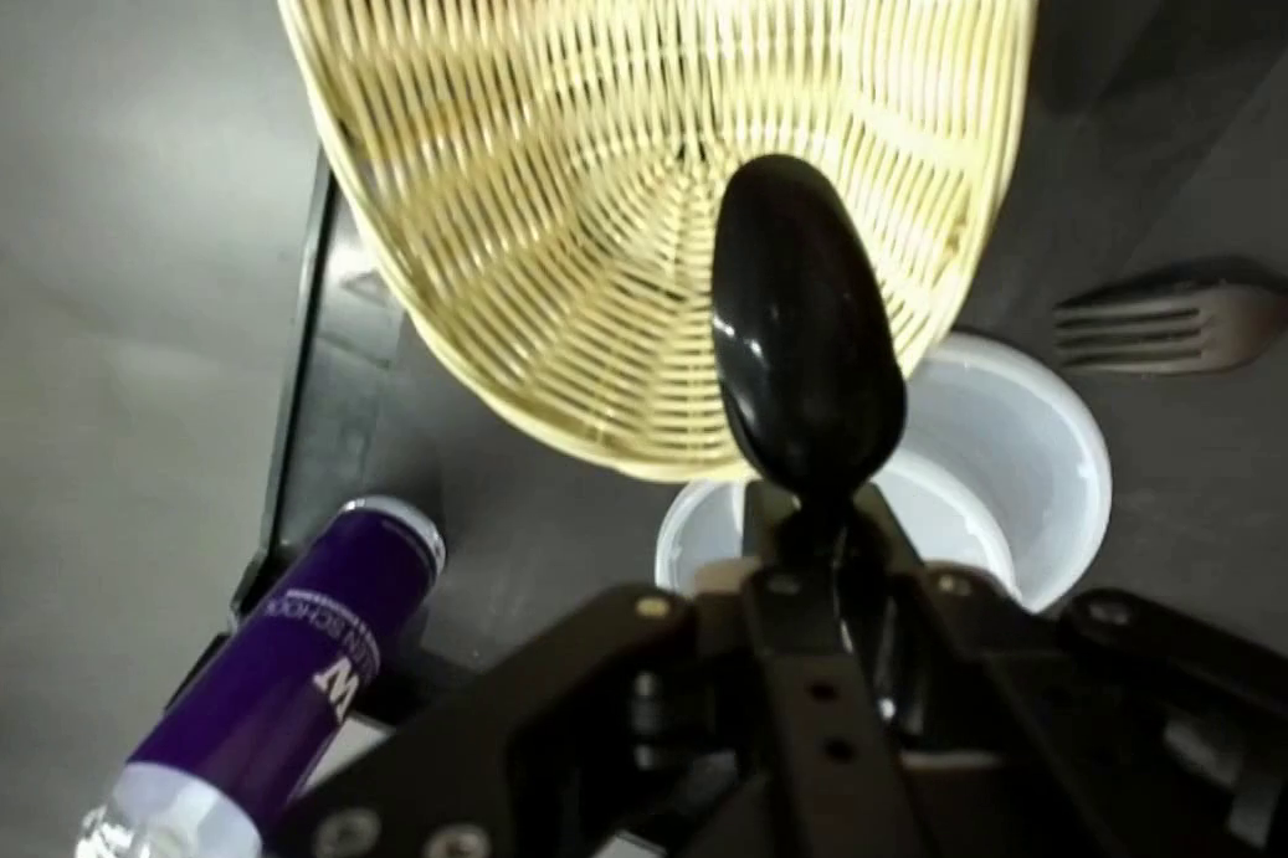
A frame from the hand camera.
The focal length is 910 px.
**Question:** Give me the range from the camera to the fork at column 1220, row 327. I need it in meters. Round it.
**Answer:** ~0.25 m

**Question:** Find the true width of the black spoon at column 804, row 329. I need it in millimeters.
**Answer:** ~29 mm

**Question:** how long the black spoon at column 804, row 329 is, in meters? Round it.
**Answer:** ~0.06 m

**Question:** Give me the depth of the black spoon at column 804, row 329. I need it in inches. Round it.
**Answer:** ~6 in

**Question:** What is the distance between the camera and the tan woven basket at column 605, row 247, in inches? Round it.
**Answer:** ~11 in

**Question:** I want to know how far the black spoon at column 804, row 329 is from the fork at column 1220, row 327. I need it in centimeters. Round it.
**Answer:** ~17 cm

